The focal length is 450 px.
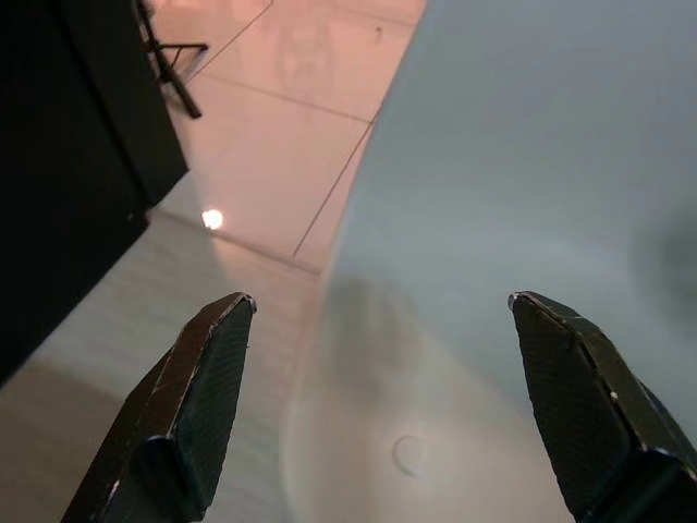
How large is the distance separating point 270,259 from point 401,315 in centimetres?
56.2

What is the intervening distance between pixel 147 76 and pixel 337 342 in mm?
742

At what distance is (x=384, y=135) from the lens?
0.417m

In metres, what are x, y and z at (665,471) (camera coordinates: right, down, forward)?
(0.046, 0.031, 0.065)

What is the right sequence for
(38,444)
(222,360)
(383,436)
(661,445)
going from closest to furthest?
1. (661,445)
2. (222,360)
3. (383,436)
4. (38,444)

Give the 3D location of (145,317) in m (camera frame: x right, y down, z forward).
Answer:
(-0.410, 0.112, 0.877)

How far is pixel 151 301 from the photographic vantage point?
895 millimetres

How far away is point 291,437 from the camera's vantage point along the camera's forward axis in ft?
1.237

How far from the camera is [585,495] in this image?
0.076m

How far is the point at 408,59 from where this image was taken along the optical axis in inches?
14.96

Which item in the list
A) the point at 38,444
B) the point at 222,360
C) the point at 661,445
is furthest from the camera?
the point at 38,444

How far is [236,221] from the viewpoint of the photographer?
986 mm

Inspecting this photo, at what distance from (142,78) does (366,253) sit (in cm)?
68.0

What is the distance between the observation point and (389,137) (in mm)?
419

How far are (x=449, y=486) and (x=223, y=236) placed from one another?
743 millimetres

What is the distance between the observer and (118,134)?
84.3cm

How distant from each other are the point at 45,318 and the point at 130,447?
962 mm

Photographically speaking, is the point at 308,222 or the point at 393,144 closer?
the point at 393,144

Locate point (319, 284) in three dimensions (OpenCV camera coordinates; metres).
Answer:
(-0.033, 0.024, 0.445)

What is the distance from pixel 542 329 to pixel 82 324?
0.972 metres

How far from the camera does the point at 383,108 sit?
0.406 m

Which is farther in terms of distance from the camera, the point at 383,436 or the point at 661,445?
the point at 383,436

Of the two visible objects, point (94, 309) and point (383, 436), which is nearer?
point (383, 436)
